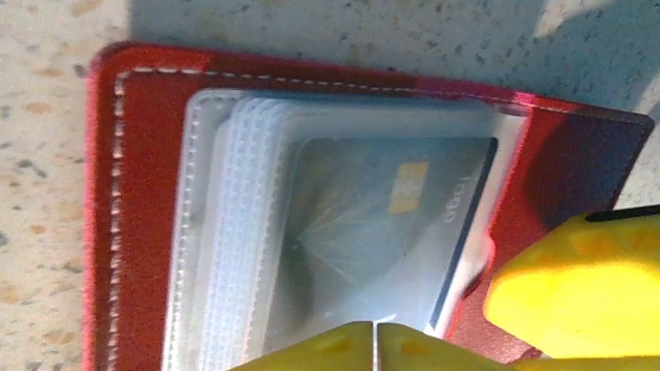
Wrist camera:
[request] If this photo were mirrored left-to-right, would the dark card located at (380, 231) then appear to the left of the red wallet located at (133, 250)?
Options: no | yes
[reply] yes
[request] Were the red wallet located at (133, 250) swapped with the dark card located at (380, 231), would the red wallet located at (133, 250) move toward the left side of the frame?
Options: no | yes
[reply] no
